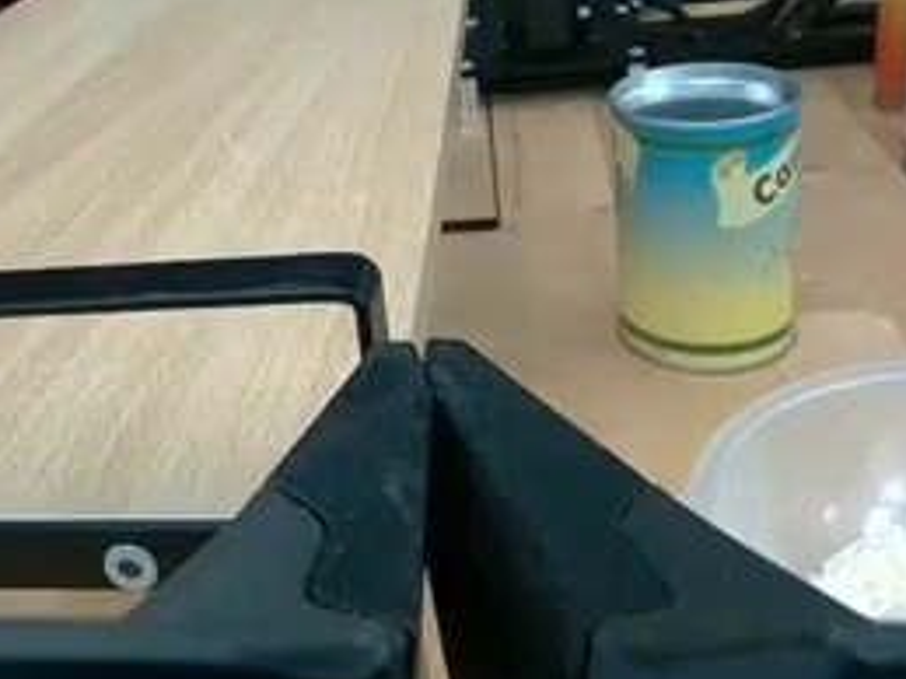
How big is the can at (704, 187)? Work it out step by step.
Actual size ≈ 11.4 cm
Edge pixels: (704, 64), (704, 369)
Size in pixels = 369 - 64 = 305 px
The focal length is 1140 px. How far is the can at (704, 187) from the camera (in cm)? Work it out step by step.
Distance = focal length · actual size / size in pixels = 1140 · 11.4 / 305 = 42.6 cm
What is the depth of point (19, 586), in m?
0.154
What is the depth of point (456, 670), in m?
0.088
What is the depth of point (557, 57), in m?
0.738
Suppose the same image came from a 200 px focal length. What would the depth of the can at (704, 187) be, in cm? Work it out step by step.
Distance = focal length · actual size / size in pixels = 200 · 11.4 / 305 = 7.5 cm
